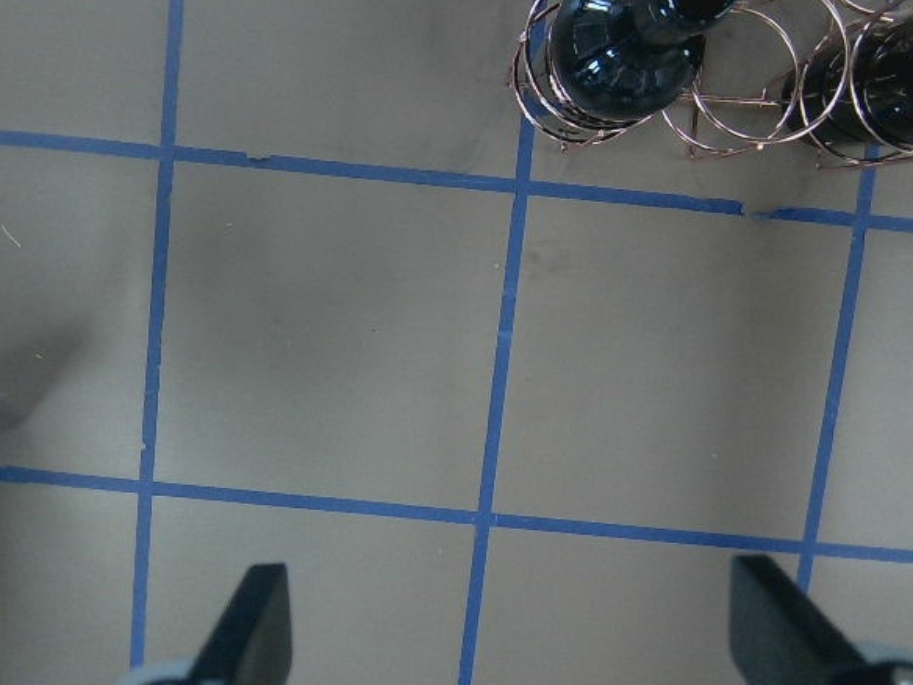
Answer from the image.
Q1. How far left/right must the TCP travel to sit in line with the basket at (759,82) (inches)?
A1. 7.7 in right

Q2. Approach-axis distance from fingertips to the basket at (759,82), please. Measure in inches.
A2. 13.7 in

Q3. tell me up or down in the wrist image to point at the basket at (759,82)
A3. up

